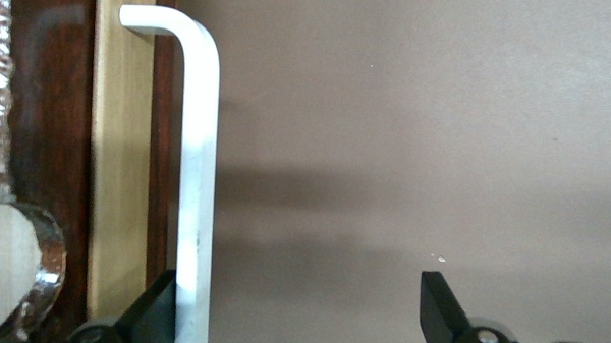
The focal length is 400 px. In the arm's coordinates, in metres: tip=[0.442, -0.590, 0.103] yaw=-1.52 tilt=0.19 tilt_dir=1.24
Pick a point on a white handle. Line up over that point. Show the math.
White handle: pixel (144, 18)
Going straight down, the gripper lands at: (344, 228)
Offset right in the image ≈ -0.044 m
Offset up in the image ≈ 0.105 m
Image right, in the arm's axes = (cos(yaw), sin(yaw)) = (cos(-1.52), sin(-1.52)) = (0.051, -0.999)
Image up, in the arm's axes = (-sin(yaw), cos(yaw)) = (0.999, 0.051)
Move = offset right × image right + offset up × image up = -0.044 × (0.051, -0.999) + 0.105 × (0.999, 0.051) = (0.103, 0.049) m
Goal = tip + move = (0.442, -0.590) + (0.103, 0.049) = (0.545, -0.541) m
Length of the move = √(0.103² + 0.049²) = 0.114 m
Lined up before the move (within 0.02 m)? 0.114 ≥ 0.02, so no
